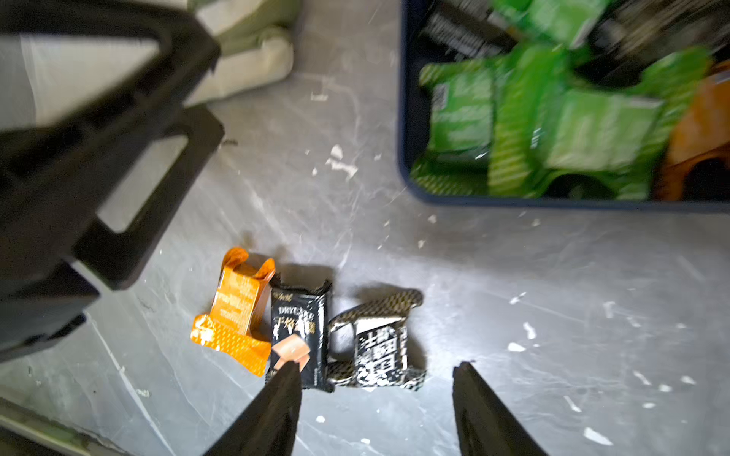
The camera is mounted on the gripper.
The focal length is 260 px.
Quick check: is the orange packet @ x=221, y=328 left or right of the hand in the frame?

left

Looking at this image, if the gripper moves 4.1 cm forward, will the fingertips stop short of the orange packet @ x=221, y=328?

yep

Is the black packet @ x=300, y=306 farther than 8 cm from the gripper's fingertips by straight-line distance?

yep

